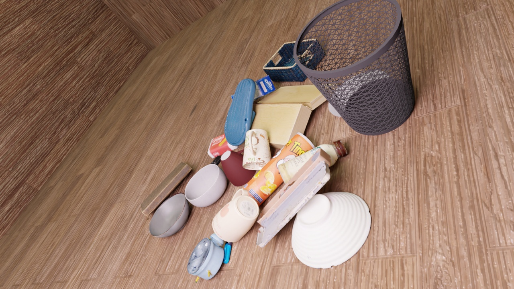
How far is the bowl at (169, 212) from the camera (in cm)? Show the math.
Endpoints: (152, 235), (187, 200)
Actual size ≈ 14.7 cm
Apparent size = sqrt((187 - 152)^2 + (235 - 200)^2) = 49 px
Focal length ≈ 370 px
Distance from the camera = focal length * actual size / apparent size = 370 * 14.7 / 49 = 111.0 cm
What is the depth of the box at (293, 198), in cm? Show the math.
Endpoints: (330, 159), (256, 235)
Actual size ≈ 22.4 cm
Apparent size = sqrt((330 - 256)^2 + (235 - 159)^2) = 106 px
Distance from the camera = focal length * actual size / apparent size = 370 * 22.4 / 106 = 78.2 cm
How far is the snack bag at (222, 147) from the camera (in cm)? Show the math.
Endpoints: (210, 157), (238, 145)
Actual size ≈ 10.1 cm
Apparent size = sqrt((238 - 210)^2 + (157 - 145)^2) = 30 px
Distance from the camera = focal length * actual size / apparent size = 370 * 10.1 / 30 = 124.6 cm
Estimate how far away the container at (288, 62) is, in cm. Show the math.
Endpoints: (263, 69), (324, 51)
Actual size ≈ 22.6 cm
Apparent size = sqrt((324 - 263)^2 + (69 - 51)^2) = 64 px
Distance from the camera = focal length * actual size / apparent size = 370 * 22.6 / 64 = 130.7 cm
